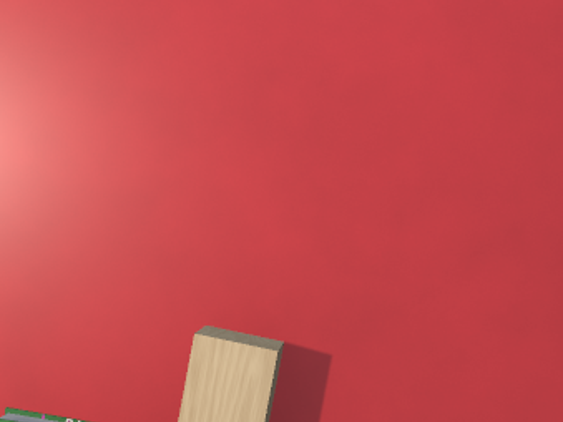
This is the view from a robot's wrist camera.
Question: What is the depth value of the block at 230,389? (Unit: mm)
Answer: 292mm

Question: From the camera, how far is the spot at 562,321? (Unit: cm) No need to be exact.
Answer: 30cm

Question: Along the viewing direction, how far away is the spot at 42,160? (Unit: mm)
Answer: 322mm

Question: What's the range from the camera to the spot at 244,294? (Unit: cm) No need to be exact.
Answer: 31cm

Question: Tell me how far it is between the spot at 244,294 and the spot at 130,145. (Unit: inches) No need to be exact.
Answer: 3in

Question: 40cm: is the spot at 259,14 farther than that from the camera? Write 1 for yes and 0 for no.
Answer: 0

